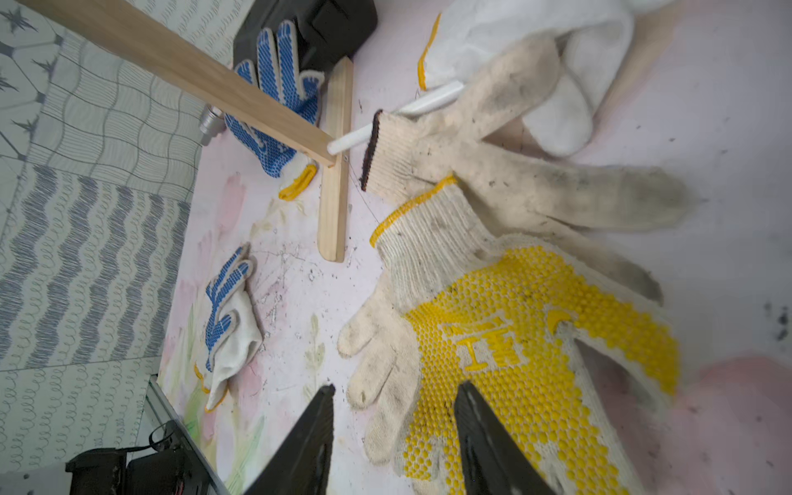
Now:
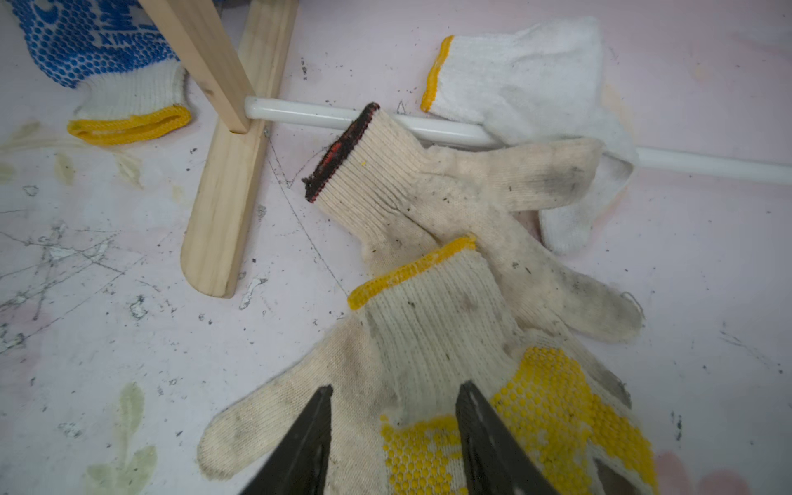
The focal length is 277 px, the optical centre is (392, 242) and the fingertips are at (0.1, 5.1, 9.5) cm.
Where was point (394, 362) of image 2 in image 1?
[394, 275]
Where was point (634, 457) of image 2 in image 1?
[622, 337]
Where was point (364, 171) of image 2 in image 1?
[384, 158]
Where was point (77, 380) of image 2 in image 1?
[297, 313]
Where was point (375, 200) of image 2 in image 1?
[395, 174]
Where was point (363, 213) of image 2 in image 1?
[391, 186]
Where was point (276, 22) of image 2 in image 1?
[340, 88]
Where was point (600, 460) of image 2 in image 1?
[581, 341]
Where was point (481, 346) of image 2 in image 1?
[451, 254]
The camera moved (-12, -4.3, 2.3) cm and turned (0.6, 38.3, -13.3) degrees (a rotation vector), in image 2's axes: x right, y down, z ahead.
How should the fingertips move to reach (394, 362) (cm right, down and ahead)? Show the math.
Match in image 1: (394, 275)
Lens distortion: small
Corrected for the turn = (394, 275) rotated by (-0.6, -38.3, 13.3) degrees = (167, 261)
Disparity in x = 167 − 394 = -227 px
Pixels from centre = 167 − 392 = -225 px
Depth = (focal length × move right − pixels from centre × move ahead) ÷ disparity = (277 × (-12) − (-225) × 2.3) ÷ (-227) = (-3324 − (-517.5)) ÷ (-227) = -2806.5 ÷ (-227) = 12.4 cm
Right of the camera ≈ 0.1 cm
Down from the camera ≈ 5.0 cm
From the fingertips = (right, down, depth) − fingertips = (0.1, 5.0, 12.4) − (0.1, 5.1, 9.5) = (0.0, -0.1, 2.9) cm
Would closing now pinch that exact spot? no
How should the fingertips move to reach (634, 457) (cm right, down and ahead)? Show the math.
Match in image 1: (622, 337)
Lens distortion: small
Corrected for the turn = (622, 337) rotated by (-0.6, -38.3, 13.3) degrees = (380, 340)
Disparity in x = 380 − 634 = -254 px
Pixels from centre = 380 − 392 = -12 px
Depth = (focal length × move right − pixels from centre × move ahead) ÷ disparity = (277 × (-12) − (-12) × 2.3) ÷ (-254) = (-3324 − (-27.6)) ÷ (-254) = -3296.4 ÷ (-254) = 13.0 cm
Right of the camera ≈ 11.4 cm
Down from the camera ≈ 9.5 cm
From the fingertips = (right, down, depth) − fingertips = (11.4, 9.5, 13.0) − (0.1, 5.1, 9.5) = (11.3, 4.4, 3.5) cm
Would closing now pinch that exact spot? no
